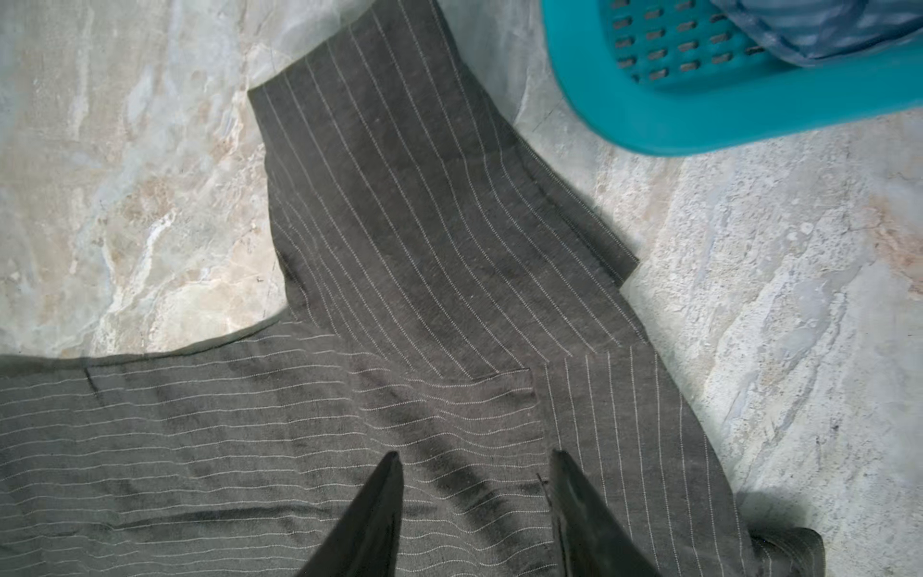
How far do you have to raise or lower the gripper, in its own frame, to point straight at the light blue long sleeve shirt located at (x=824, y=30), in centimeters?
up: 11.8 centimeters
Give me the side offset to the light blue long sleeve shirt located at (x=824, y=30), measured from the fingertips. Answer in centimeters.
right: 16.1 centimeters
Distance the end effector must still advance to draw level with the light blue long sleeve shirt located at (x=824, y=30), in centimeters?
~11.6 centimeters
